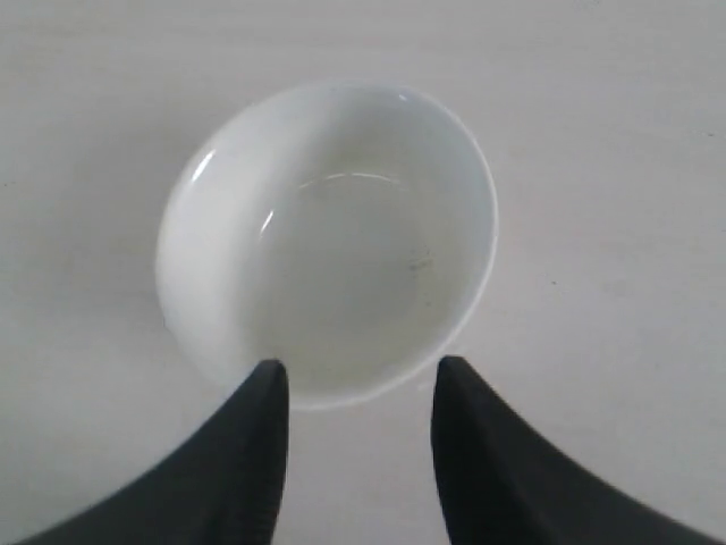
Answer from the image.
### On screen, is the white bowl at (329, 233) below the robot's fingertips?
no

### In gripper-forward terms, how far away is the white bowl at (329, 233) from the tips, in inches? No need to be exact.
6in

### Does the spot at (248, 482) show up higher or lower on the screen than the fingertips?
lower

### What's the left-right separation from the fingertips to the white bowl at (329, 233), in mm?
left 13mm

